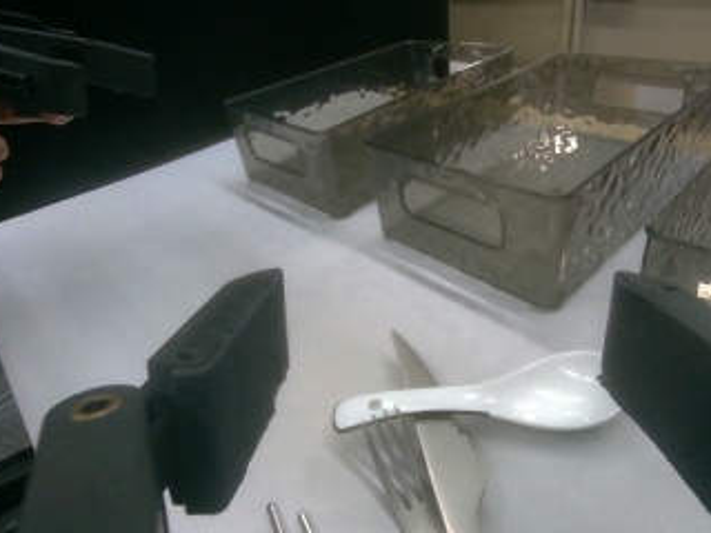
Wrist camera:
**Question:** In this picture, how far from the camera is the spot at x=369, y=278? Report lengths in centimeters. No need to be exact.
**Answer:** 33cm

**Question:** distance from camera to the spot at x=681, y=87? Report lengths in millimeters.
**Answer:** 381mm

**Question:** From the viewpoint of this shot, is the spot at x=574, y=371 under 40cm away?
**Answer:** yes

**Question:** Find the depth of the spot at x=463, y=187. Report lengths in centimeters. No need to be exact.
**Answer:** 27cm

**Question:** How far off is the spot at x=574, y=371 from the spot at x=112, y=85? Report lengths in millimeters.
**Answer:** 315mm

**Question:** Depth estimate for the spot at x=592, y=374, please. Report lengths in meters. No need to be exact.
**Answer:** 0.22m

